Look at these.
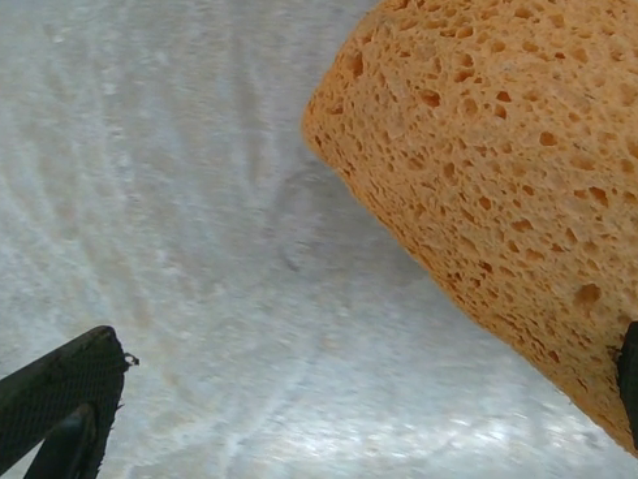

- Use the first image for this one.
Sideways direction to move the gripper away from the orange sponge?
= left
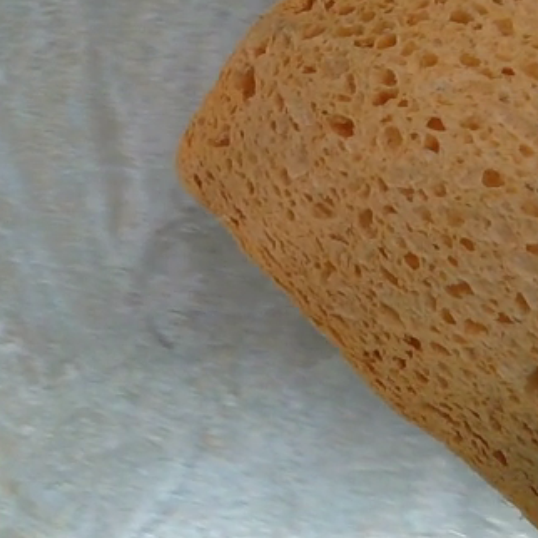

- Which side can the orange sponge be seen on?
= right
